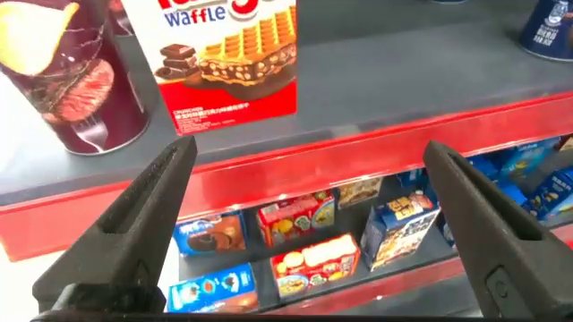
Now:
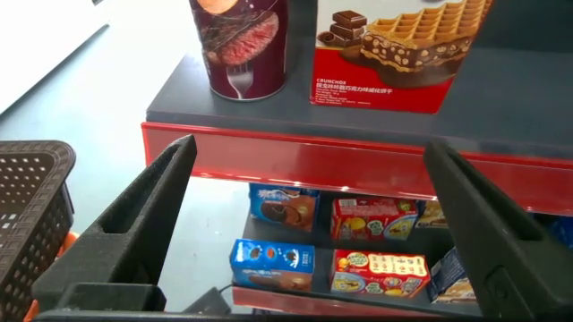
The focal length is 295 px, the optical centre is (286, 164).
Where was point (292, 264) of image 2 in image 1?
[233, 289]
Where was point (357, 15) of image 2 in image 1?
[183, 46]
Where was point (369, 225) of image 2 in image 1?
[296, 223]
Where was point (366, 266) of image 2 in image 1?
[303, 263]
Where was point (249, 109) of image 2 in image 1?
[116, 159]
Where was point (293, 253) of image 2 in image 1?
[230, 278]
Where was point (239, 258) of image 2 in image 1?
[177, 305]
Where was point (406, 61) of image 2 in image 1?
[248, 75]
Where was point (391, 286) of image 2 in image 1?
[331, 272]
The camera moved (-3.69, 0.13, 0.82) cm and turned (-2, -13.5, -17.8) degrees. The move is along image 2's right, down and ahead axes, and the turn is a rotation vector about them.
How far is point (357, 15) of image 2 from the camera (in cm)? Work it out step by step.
Same point in image 1: (183, 46)
Lens distortion: small
Without the rotation = (183, 46) rotated by (2, 13.5, 17.8) degrees = (295, 24)
Disparity in x = 295 - 357 = -62 px
Pixels from centre = 295 - 286 = 9 px
Depth = (focal length * move right - pixels from centre * move ahead) / disparity = (295 * (-3.69) - 9 * 0.82) / (-62) = (-1088.55 - 7.38) / (-62) = -1095.93 / (-62) = 17.7 cm
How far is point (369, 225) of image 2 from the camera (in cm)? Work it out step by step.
Same point in image 1: (296, 223)
Lens distortion: small
Without the rotation = (296, 223) rotated by (2, 13.5, 17.8) degrees = (348, 225)
Disparity in x = 348 - 369 = -21 px
Pixels from centre = 348 - 286 = 62 px
Depth = (focal length * move right - pixels from centre * move ahead) / disparity = (295 * (-3.69) - 62 * 0.82) / (-21) = (-1088.55 - 50.84) / (-21) = -1139.39 / (-21) = 54.3 cm
